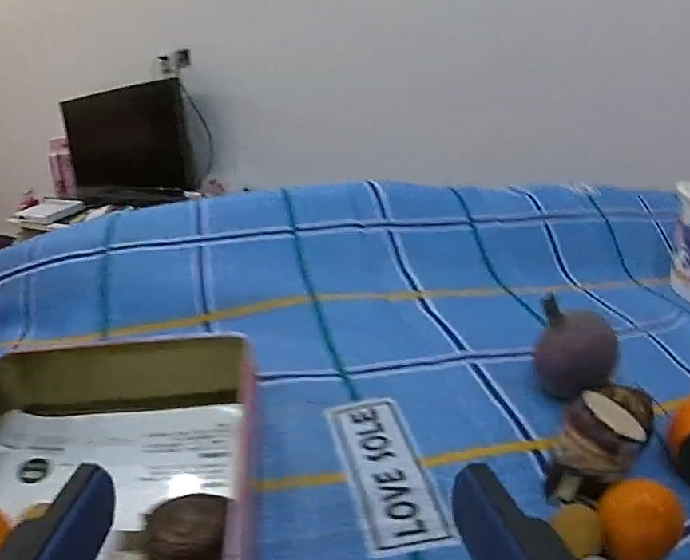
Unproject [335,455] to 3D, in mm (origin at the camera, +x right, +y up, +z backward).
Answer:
(-3, -83, -221)

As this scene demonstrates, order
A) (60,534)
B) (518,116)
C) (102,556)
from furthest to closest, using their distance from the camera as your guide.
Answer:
1. (518,116)
2. (102,556)
3. (60,534)

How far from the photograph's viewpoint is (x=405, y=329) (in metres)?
0.323

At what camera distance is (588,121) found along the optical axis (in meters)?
1.170

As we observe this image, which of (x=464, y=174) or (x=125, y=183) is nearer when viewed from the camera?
(x=464, y=174)

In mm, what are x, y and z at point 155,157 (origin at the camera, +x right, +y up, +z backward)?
(-718, 492, -1754)

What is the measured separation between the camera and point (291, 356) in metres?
0.298

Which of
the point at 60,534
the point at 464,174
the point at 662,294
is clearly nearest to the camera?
the point at 60,534

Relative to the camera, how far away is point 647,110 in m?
1.073

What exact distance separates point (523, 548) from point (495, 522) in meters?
0.011

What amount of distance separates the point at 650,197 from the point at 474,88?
3.034ft

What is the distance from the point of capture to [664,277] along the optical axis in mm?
417

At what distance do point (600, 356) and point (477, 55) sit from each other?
1.241 m

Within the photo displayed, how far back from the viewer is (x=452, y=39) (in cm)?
126.0

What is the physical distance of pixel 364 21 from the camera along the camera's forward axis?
4.422ft

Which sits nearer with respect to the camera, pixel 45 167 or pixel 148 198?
pixel 148 198

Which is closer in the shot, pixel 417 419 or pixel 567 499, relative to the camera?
pixel 567 499

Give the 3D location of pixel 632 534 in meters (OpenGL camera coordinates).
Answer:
(0.113, -0.090, -0.143)

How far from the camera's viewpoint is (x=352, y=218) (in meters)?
0.412

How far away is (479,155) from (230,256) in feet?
3.775

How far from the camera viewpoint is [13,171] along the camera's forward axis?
2.558 metres

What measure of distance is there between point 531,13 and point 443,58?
11.72 inches

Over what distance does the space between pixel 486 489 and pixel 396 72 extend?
1.449m
